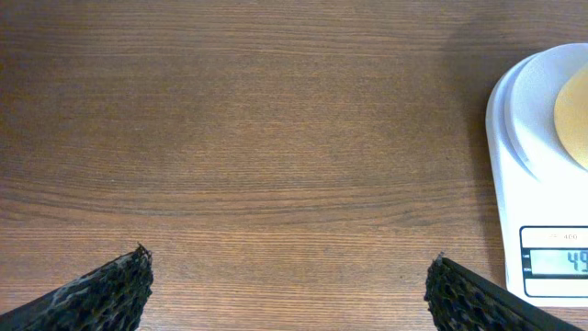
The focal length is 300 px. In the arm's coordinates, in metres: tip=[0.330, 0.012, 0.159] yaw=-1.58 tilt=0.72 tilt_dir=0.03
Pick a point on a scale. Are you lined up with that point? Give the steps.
Scale: at (539, 174)
Where the gripper would land if it went straight down: (299, 256)
Offset right in the image ≈ 0.194 m
Offset up in the image ≈ 0.067 m
Image right, in the arm's axes = (cos(yaw), sin(yaw)) = (cos(-1.58), sin(-1.58)) = (-0.009, -1.000)
Image up, in the arm's axes = (-sin(yaw), cos(yaw)) = (1.000, -0.009)
Move = offset right × image right + offset up × image up = 0.194 × (-0.009, -1.000) + 0.067 × (1.000, -0.009) = (0.065, -0.195) m
Goal = tip + move = (0.330, 0.012) + (0.065, -0.195) = (0.395, -0.183) m
Distance to move = √(0.065² + (-0.195)²) = 0.206 m
Lined up (within 0.02 m)? 0.206 ≥ 0.02, so no
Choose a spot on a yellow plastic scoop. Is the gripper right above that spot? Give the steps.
Yellow plastic scoop: at (571, 113)
Where the gripper would land if it went straight down: (299, 256)
Offset right in the image ≈ 0.196 m
Offset up in the image ≈ 0.103 m
Image right, in the arm's axes = (cos(yaw), sin(yaw)) = (cos(-1.58), sin(-1.58)) = (-0.009, -1.000)
Image up, in the arm's axes = (-sin(yaw), cos(yaw)) = (1.000, -0.009)
Move = offset right × image right + offset up × image up = 0.196 × (-0.009, -1.000) + 0.103 × (1.000, -0.009) = (0.101, -0.197) m
Goal = tip + move = (0.330, 0.012) + (0.101, -0.197) = (0.431, -0.185) m
Distance to move = √(0.101² + (-0.197)²) = 0.221 m
Lined up (within 0.02 m)? 0.221 ≥ 0.02, so no
